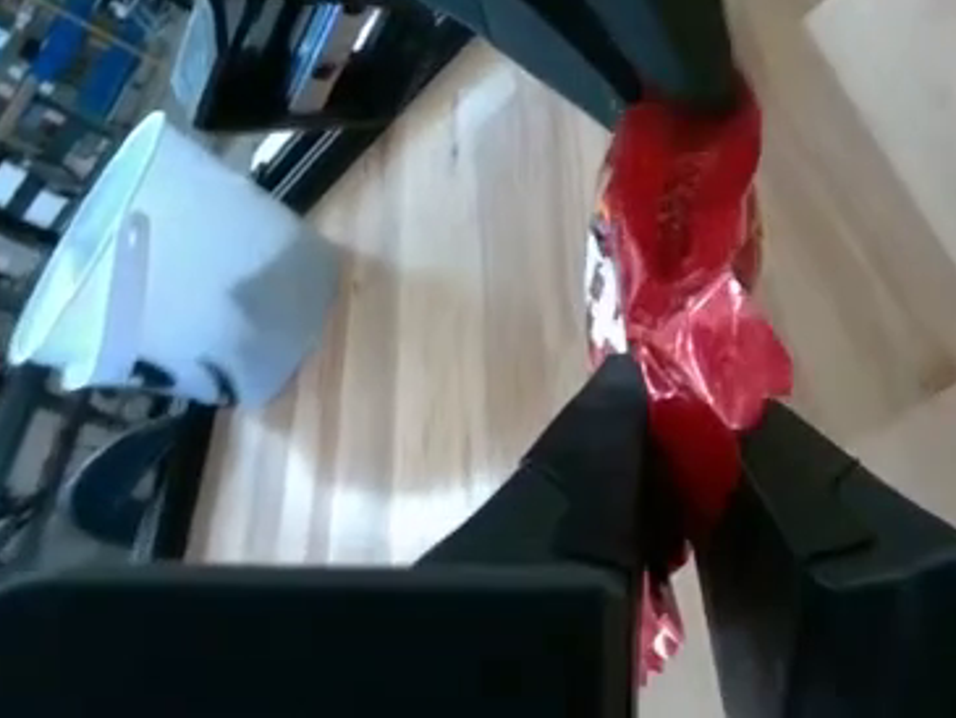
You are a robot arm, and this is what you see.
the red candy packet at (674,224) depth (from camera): 4 inches
